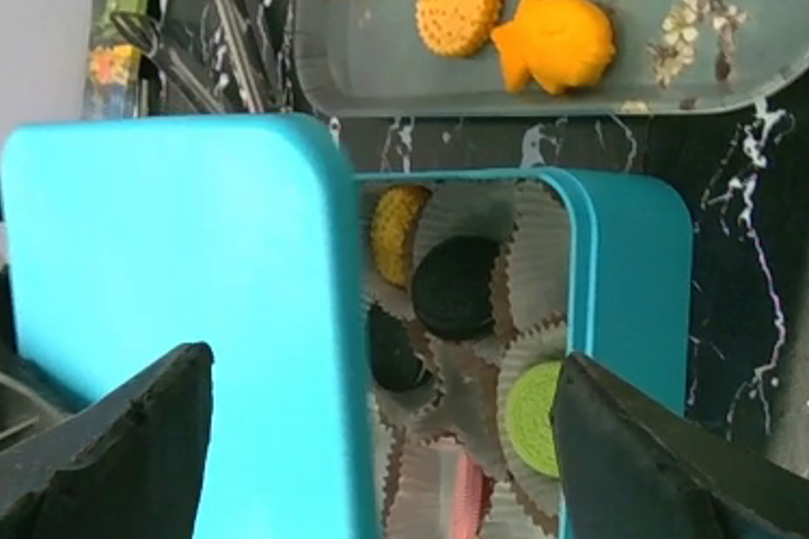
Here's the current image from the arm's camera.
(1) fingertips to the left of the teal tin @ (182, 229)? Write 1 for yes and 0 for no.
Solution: 0
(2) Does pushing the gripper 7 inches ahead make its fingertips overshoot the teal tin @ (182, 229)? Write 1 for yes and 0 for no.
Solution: 1
